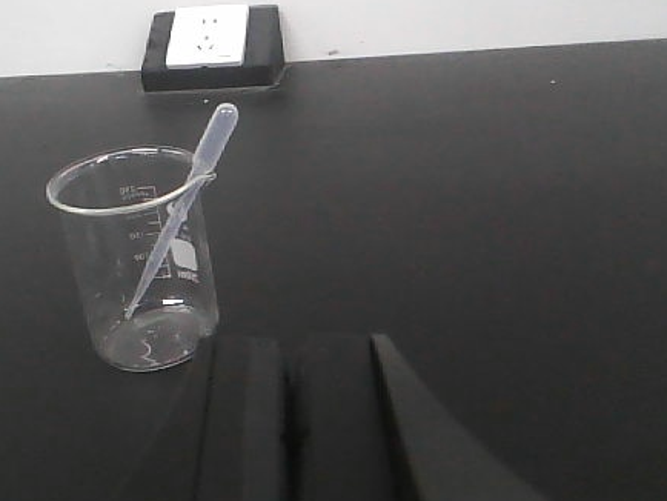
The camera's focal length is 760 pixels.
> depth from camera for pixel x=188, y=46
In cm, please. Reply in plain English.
From the viewpoint of this photo, pixel x=188, y=46 is 81.5cm away.
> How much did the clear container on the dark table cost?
The photo doesn't show its price, so I can't tell.
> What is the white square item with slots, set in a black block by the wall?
A power outlet
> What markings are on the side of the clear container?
It has white printed graduation lines with numbers, plus a white patch.
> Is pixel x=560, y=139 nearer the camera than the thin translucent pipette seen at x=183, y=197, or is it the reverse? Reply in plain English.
Between the thin translucent pipette seen at x=183, y=197 and pixel x=560, y=139, the nearer to the camera turns out to be the thin translucent pipette seen at x=183, y=197.
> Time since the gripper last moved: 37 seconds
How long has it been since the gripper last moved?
37 seconds
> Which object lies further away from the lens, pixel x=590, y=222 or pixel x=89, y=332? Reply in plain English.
Out of pixel x=590, y=222 and pixel x=89, y=332, the one further from the camera is pixel x=590, y=222.
